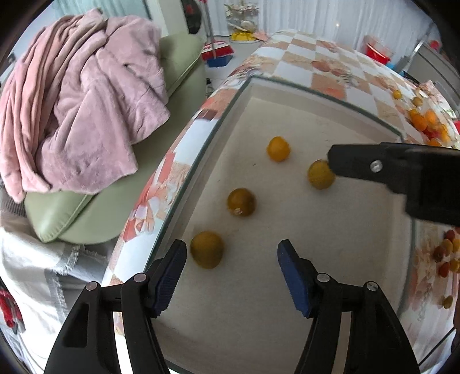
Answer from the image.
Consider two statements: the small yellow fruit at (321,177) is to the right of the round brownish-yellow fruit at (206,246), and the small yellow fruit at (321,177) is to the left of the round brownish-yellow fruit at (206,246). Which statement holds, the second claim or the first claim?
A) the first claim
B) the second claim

A) the first claim

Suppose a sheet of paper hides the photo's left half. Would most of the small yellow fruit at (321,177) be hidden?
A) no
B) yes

A) no

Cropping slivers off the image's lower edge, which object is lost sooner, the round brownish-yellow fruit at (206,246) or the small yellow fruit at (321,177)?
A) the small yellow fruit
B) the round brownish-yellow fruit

B) the round brownish-yellow fruit

